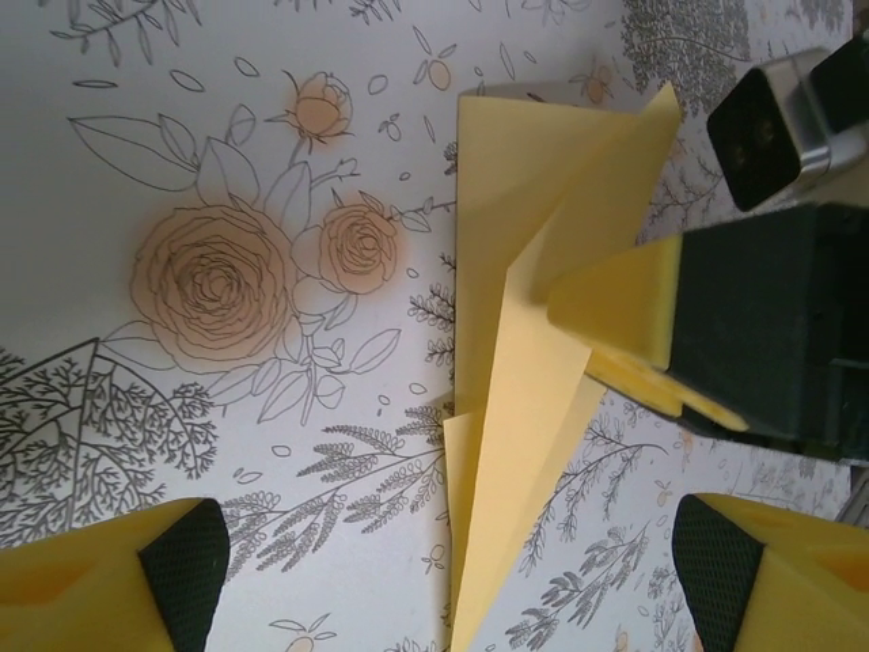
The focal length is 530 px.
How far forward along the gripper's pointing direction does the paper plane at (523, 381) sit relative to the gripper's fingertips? 8.0 centimetres.
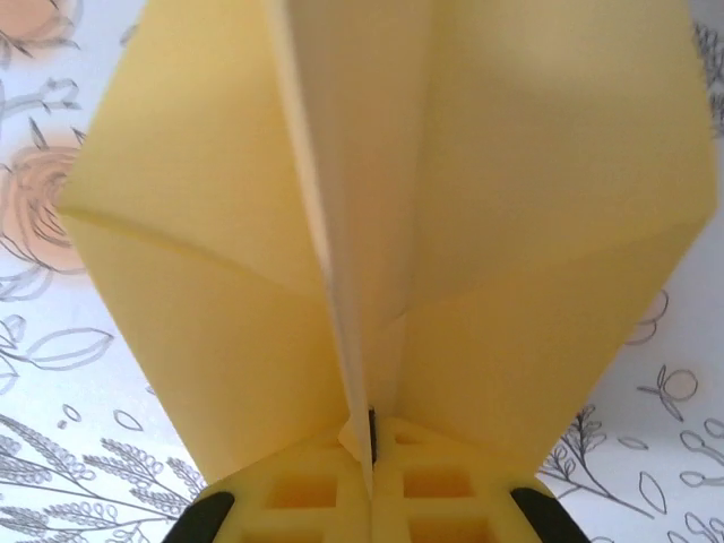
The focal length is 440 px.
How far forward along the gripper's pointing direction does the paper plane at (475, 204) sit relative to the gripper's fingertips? 1.5 centimetres.
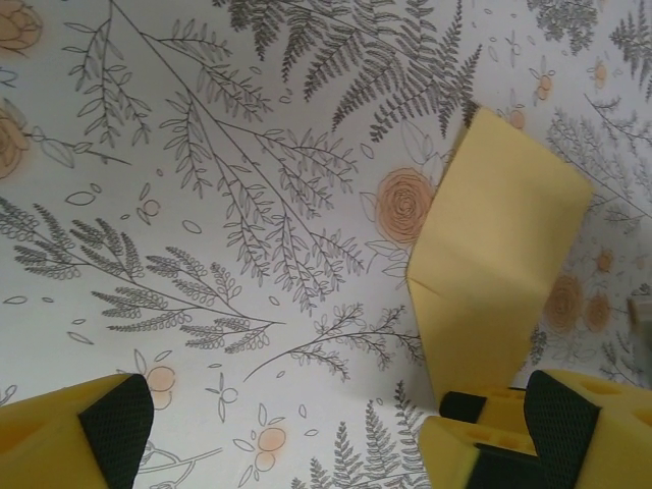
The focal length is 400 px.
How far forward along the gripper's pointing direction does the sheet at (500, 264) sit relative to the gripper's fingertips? 14.0 centimetres.
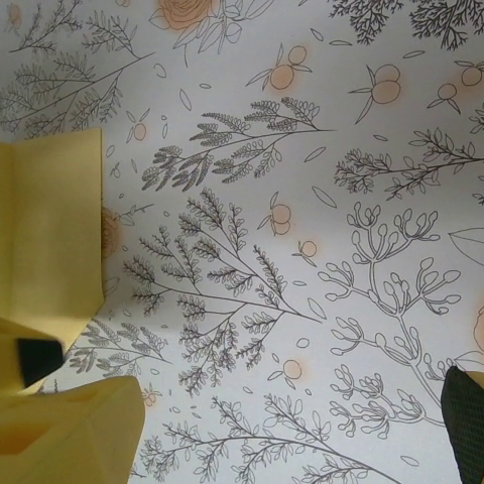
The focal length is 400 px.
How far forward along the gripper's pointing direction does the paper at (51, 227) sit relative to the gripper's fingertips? 16.5 centimetres.
